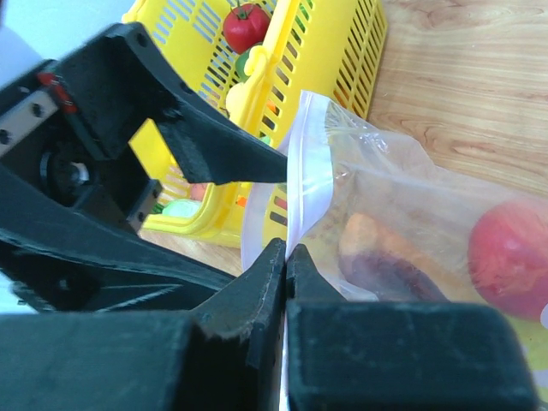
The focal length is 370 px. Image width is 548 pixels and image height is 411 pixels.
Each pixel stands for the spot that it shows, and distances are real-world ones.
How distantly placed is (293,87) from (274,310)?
0.293 metres

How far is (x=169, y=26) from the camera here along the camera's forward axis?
1.863ft

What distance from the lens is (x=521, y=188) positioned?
358 mm

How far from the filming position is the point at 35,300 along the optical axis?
0.474 ft

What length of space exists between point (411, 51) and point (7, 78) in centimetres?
49.8

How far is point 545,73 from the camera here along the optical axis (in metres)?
0.384

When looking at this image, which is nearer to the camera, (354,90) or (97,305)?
(97,305)

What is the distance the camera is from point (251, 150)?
0.712 feet

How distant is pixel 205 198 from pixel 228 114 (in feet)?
1.269

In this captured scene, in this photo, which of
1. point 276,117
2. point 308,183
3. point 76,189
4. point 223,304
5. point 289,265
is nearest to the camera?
point 223,304

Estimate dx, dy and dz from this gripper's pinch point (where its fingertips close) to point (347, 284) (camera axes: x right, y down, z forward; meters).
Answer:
(0.027, 0.018, 0.013)

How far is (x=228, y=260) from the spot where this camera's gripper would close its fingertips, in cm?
44.3

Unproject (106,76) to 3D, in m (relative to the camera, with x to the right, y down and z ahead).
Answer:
(-0.083, -0.064, 0.189)

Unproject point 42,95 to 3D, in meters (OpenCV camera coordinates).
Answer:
(-0.097, -0.046, 0.161)

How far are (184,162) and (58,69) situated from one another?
8.7 centimetres

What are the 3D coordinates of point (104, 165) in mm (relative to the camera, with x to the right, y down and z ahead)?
(-88, -21, 199)

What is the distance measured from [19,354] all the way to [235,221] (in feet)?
0.867

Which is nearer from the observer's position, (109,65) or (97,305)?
(97,305)

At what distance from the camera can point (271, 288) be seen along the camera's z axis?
0.312 feet

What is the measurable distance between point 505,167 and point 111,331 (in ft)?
1.428

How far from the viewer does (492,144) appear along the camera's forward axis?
393 mm

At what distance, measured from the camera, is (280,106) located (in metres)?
0.335

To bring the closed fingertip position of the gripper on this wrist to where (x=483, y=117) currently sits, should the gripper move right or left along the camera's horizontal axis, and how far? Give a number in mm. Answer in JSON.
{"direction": "right", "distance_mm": 240}

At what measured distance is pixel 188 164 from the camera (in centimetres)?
23.7

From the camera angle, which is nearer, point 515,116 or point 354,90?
point 515,116

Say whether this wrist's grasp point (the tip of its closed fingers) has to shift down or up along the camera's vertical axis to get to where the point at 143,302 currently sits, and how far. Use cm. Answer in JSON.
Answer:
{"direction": "down", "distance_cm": 2.4}

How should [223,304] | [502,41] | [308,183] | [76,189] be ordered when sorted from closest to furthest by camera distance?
[223,304] → [308,183] → [76,189] → [502,41]
